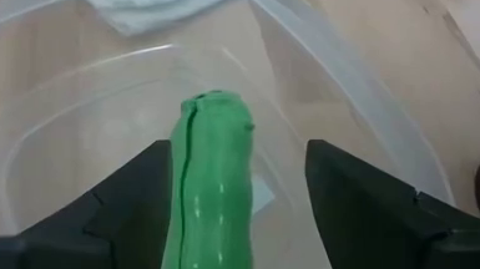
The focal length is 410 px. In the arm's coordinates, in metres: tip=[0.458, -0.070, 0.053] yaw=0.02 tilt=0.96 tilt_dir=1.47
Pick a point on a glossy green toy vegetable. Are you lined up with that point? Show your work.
Glossy green toy vegetable: pixel (207, 250)
Going straight down, the gripper lands at: (220, 189)
Offset right in the image: about -0.004 m
Offset up in the image: about -0.018 m
Image right, in the arm's axes = (cos(yaw), sin(yaw)) = (cos(0.02), sin(0.02)) = (1.000, 0.020)
Image up, in the arm's axes = (-sin(yaw), cos(yaw)) = (-0.020, 1.000)
Move = offset right * image right + offset up * image up = -0.004 * (1.000, 0.020) + (-0.018) * (-0.020, 1.000) = (-0.004, -0.018) m
New position = tip + move = (0.458, -0.070) + (-0.004, -0.018) = (0.454, -0.088) m
Length of the move = sqrt((-0.004)^2 + (-0.018)^2) = 0.018 m
Lined up (within 0.02 m)? 0.018 < 0.02, so yes
